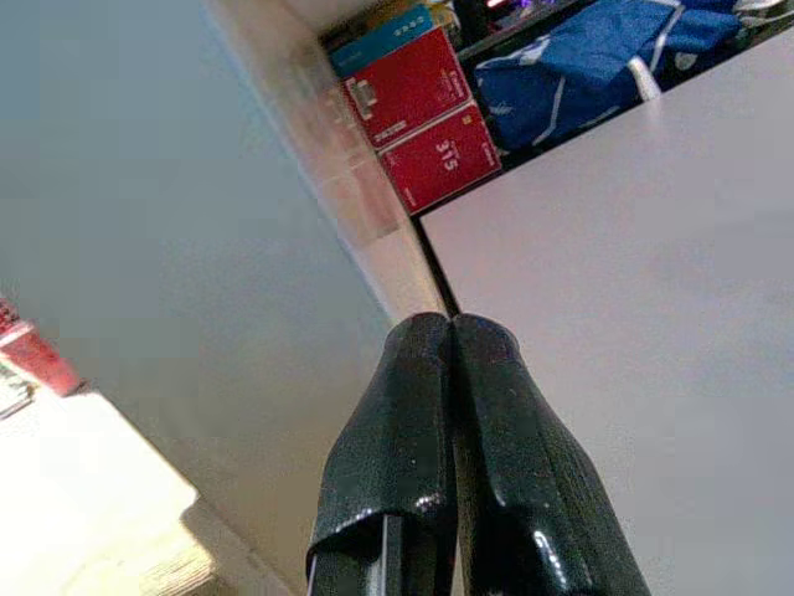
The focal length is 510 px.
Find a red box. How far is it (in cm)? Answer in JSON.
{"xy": [450, 154], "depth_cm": 71.4}
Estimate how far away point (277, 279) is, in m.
0.131
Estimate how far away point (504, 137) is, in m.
0.749
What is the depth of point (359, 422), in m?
0.068
